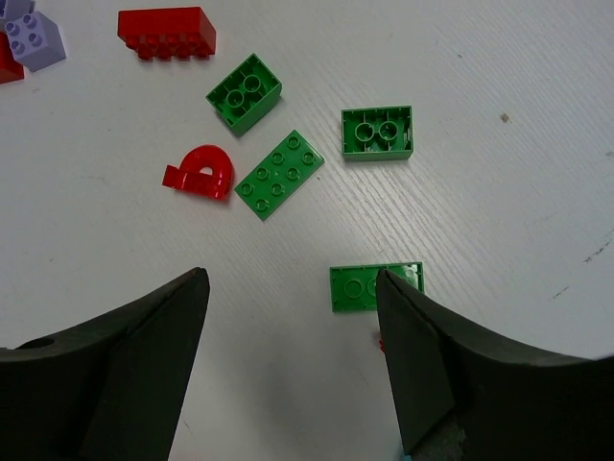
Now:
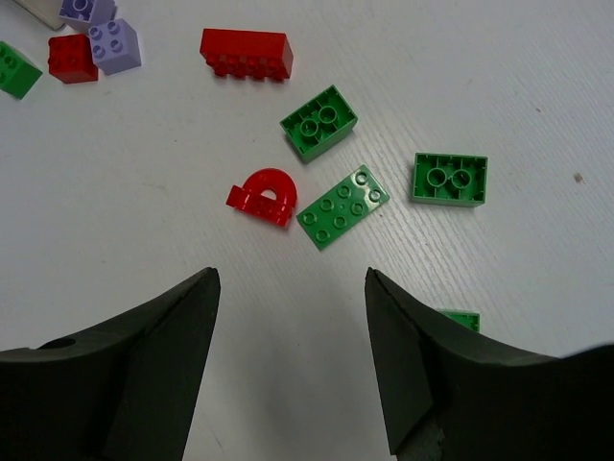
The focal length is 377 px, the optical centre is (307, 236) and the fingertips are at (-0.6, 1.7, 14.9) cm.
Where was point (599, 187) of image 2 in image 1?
[525, 125]
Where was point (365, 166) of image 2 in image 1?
[296, 131]
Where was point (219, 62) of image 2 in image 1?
[140, 45]
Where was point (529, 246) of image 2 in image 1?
[464, 190]
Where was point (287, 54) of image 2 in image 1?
[207, 28]
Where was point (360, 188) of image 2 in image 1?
[292, 153]
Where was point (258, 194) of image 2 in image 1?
[196, 172]
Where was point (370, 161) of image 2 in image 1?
[302, 127]
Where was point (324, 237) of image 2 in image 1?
[264, 206]
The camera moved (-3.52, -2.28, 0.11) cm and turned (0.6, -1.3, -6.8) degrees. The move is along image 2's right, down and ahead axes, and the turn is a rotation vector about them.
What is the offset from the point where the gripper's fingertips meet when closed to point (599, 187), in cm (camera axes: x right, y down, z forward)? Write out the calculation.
Same point in image 1: (525, 125)
Lens distortion: small
Corrected for the turn = (525, 125) rotated by (-0.6, 1.3, 6.8) degrees = (548, 155)
Disparity in x = 548 − 599 = -51 px
Pixels from centre = 548 − 307 = 241 px
Depth = (focal length × move right − pixels from centre × move ahead) / disparity = (377 × (-3.52) − 241 × 0.11) / (-51) = (-1327.04 − 26.51) / (-51) = -1353.55 / (-51) = 26.5 cm
Right of the camera ≈ 20.8 cm
Down from the camera ≈ -3.5 cm
Offset = (right, down, depth) − fingertips = (20.8, -3.5, 26.5) − (-0.6, 1.7, 14.9) = (21.4, -5.2, 11.6) cm
If I closed now, would that point be between the fingertips? no
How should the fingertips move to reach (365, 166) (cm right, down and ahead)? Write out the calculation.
Same point in image 1: (296, 131)
Lens distortion: small
Corrected for the turn = (296, 131) rotated by (-0.6, 1.3, 6.8) degrees = (317, 135)
Disparity in x = 317 − 365 = -48 px
Pixels from centre = 317 − 307 = 10 px
Depth = (focal length × move right − pixels from centre × move ahead) / disparity = (377 × (-3.52) − 10 × 0.11) / (-48) = (-1327.04 − 1.1) / (-48) = -1328.14 / (-48) = 27.7 cm
Right of the camera = (x − centre x) × depth / focal length = (365 − 307) × 27.7 / 377 = 4.3 cm
Down from the camera = (y − centre y) × depth / focal length = (166 − 236) × 27.7 / 377 = -5.1 cm
Offset = (right, down, depth) − fingertips = (4.3, -5.1, 27.7) − (-0.6, 1.7, 14.9) = (4.9, -6.8, 12.8) cm
If I closed now, would that point be between the fingertips? no
